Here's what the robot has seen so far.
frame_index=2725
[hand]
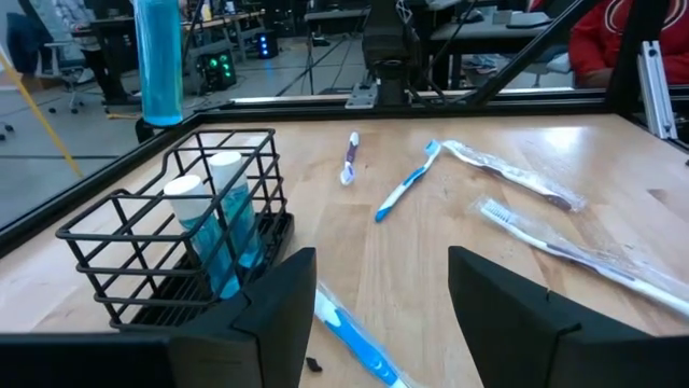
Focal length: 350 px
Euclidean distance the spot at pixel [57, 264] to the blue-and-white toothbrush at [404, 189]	345 mm.
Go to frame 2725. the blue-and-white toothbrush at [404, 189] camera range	384 mm.
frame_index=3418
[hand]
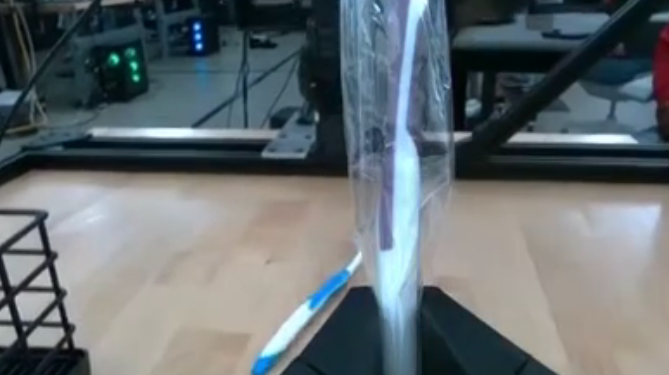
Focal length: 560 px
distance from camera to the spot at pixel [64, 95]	4299 mm.
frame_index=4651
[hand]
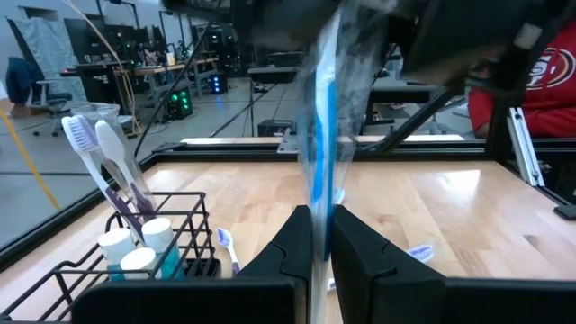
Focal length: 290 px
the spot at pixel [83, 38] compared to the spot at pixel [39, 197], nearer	The spot at pixel [39, 197].
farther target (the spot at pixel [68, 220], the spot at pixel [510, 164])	The spot at pixel [510, 164].
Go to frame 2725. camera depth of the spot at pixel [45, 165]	2801 mm.
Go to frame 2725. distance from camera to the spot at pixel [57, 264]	320 mm.
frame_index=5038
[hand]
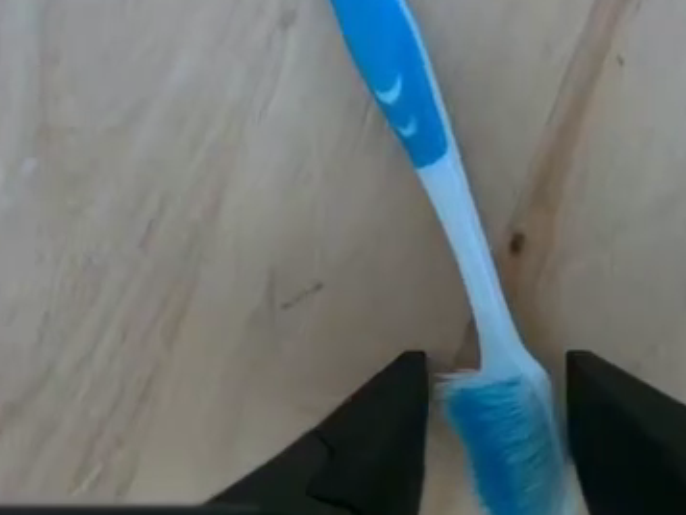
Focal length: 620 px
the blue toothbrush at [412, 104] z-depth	85 mm.
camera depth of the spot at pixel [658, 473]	66 mm.
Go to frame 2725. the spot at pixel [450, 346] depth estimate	218 mm.
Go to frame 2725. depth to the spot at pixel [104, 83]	3673 mm.
